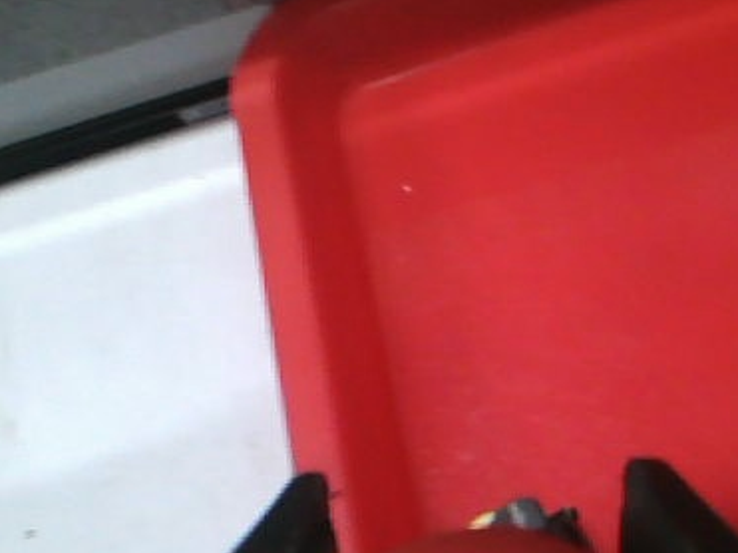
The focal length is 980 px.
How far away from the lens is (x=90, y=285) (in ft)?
1.05

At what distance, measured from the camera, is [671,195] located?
0.28 metres

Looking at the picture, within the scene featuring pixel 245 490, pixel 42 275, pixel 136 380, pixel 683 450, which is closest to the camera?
pixel 683 450

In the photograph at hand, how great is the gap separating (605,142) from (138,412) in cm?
16.0

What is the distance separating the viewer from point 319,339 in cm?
25.7

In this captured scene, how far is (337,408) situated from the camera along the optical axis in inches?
9.83

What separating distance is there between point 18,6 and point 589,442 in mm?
183

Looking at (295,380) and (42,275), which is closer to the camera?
(295,380)

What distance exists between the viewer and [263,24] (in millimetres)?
300

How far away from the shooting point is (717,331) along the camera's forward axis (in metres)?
0.26

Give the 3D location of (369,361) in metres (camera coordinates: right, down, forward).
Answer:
(0.000, 0.023, 0.271)

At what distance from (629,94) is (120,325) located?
17.1cm

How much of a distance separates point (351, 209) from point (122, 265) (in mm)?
78

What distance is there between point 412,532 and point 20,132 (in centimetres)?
18.7

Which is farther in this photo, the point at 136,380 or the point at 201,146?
the point at 201,146

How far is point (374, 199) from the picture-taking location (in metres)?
0.30

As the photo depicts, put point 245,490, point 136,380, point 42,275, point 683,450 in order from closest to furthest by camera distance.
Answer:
1. point 683,450
2. point 245,490
3. point 136,380
4. point 42,275

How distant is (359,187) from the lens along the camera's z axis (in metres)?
0.30

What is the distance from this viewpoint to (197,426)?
290mm

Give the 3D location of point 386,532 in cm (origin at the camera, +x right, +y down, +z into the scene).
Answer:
(0.5, 6.4, 24.6)

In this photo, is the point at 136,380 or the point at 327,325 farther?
the point at 136,380

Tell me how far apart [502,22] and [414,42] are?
2.8 cm

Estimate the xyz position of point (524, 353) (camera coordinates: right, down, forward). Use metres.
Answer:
(0.043, 0.021, 0.271)
